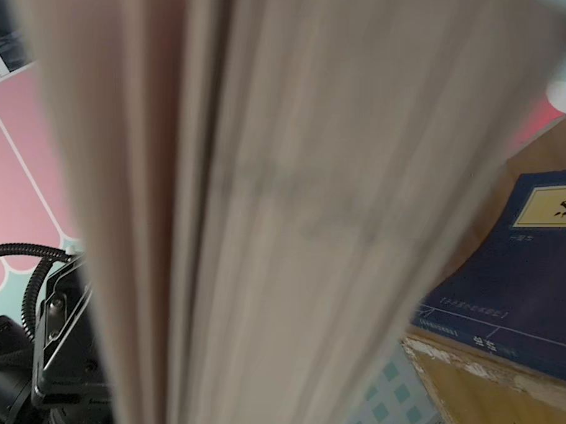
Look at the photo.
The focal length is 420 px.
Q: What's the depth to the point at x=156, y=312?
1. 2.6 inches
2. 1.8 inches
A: 1. 2.6 inches
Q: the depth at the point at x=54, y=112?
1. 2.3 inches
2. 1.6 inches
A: 1. 2.3 inches
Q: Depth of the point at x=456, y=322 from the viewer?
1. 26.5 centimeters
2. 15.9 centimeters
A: 1. 26.5 centimeters
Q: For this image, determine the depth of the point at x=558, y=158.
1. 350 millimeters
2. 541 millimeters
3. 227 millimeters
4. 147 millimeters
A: 1. 350 millimeters
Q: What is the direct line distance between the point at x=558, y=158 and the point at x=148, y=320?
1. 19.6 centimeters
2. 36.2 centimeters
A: 2. 36.2 centimeters
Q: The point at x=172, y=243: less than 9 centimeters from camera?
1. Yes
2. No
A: 1. Yes
